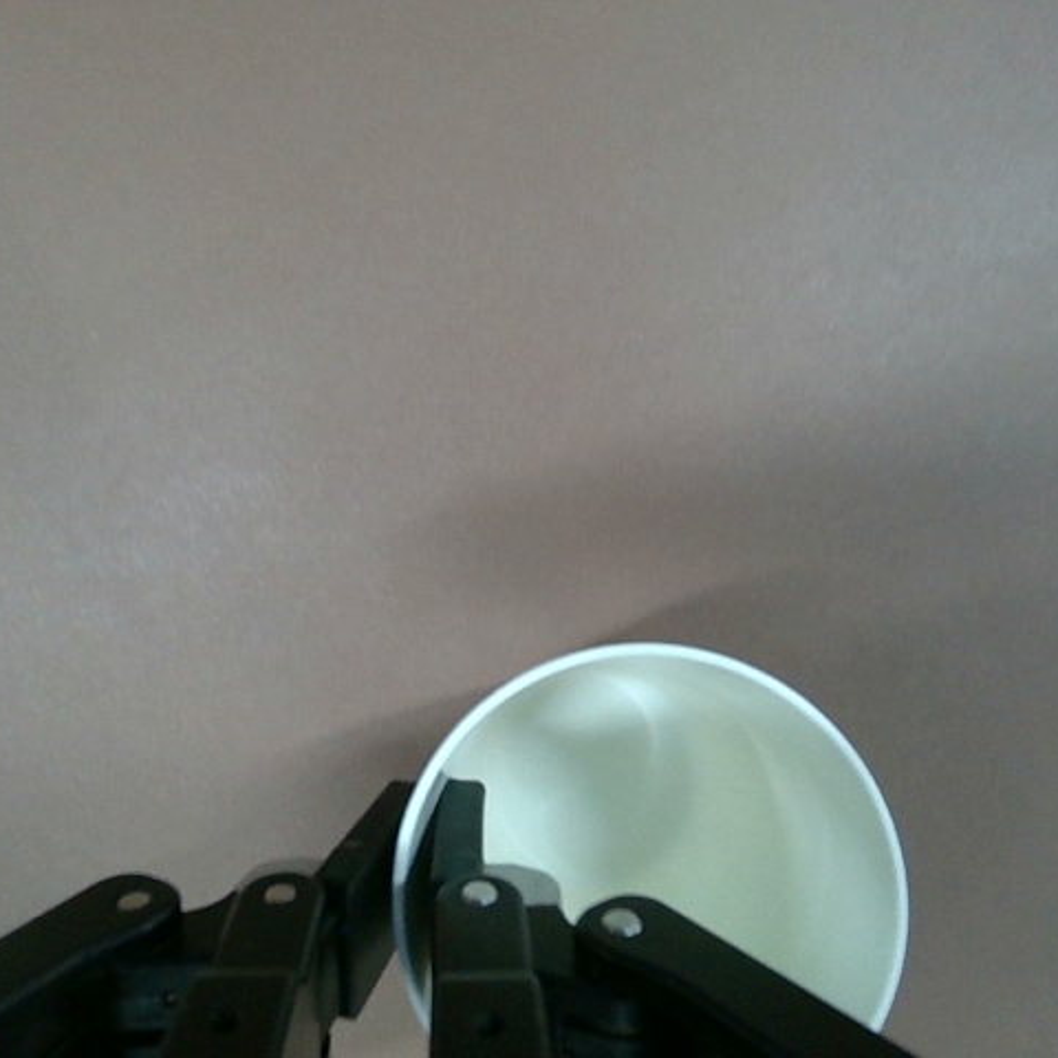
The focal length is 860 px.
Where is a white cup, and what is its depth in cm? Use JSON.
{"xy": [649, 770], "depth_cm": 20.6}
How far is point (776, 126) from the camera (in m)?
0.21
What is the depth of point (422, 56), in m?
0.21
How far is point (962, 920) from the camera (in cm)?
21.3
